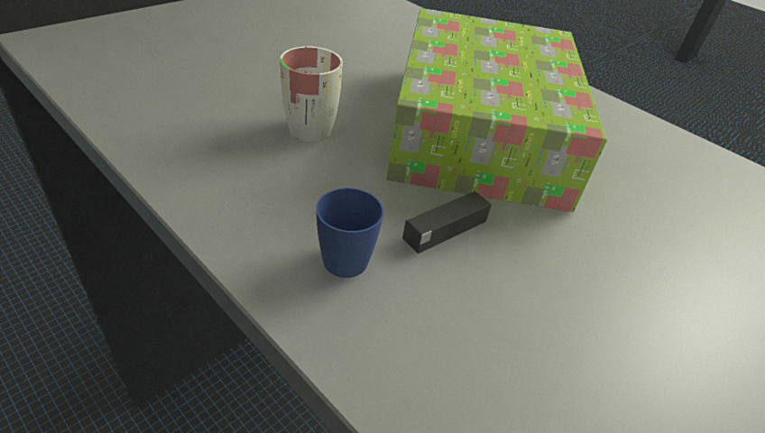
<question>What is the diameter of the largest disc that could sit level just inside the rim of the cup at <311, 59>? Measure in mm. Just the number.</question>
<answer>52</answer>
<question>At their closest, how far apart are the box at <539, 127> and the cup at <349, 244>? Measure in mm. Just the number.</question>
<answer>85</answer>
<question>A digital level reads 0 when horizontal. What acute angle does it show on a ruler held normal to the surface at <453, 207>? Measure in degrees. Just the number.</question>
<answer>90</answer>
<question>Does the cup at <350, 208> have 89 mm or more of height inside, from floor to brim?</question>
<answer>No.</answer>
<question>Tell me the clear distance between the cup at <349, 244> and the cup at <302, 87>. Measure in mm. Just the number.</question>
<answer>128</answer>
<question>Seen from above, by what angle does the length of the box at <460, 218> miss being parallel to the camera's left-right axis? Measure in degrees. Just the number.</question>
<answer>36</answer>
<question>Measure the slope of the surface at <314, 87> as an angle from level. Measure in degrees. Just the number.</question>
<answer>89</answer>
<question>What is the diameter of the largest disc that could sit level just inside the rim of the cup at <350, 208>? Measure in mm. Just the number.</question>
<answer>44</answer>
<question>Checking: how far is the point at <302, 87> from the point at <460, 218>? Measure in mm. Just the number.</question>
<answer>181</answer>
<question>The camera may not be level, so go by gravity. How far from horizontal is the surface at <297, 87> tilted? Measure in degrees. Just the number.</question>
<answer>89</answer>
